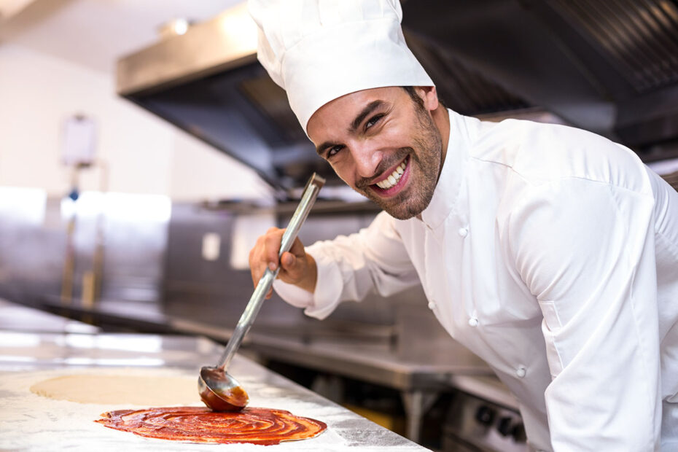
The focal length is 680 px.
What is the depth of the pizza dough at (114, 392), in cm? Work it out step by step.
Edges: (30, 387), (197, 392)
Actual size ≈ 30.8 cm
Apparent size = √((197 − 30)² + (392 − 387)²) = 167 px
Depth = focal length × actual size / apparent size = 680 × 30.8 / 167 = 125.4 cm
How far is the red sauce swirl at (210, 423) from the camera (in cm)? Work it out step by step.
Edges: (95, 421), (327, 427)
Actual size ≈ 35.1 cm
Apparent size = √((327 − 95)² + (427 − 421)²) = 232 px
Depth = focal length × actual size / apparent size = 680 × 35.1 / 232 = 102.9 cm
